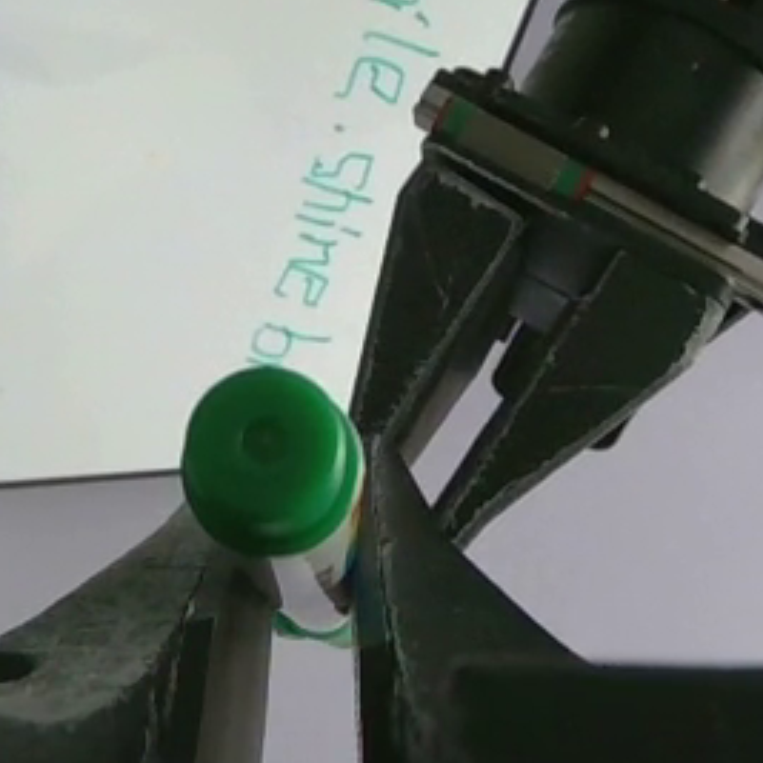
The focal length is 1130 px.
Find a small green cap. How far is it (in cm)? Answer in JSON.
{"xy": [267, 447], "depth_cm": 10.1}
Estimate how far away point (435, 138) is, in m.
0.201
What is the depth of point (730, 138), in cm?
22.2
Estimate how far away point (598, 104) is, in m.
0.223
